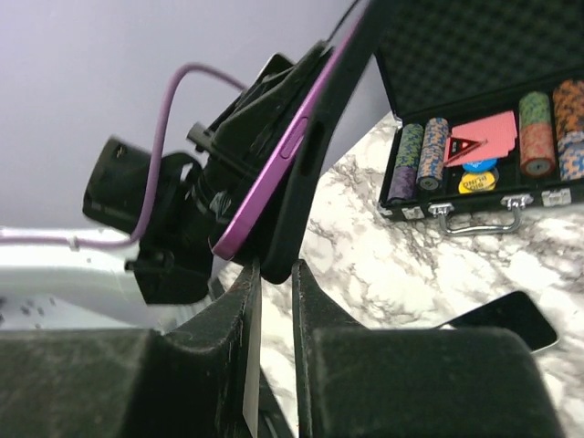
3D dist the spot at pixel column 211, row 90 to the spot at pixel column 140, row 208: 0.431 metres.
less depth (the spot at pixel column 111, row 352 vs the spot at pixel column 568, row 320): The spot at pixel column 111, row 352.
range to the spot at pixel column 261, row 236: 0.135 metres.
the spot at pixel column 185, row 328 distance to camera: 0.082 metres.
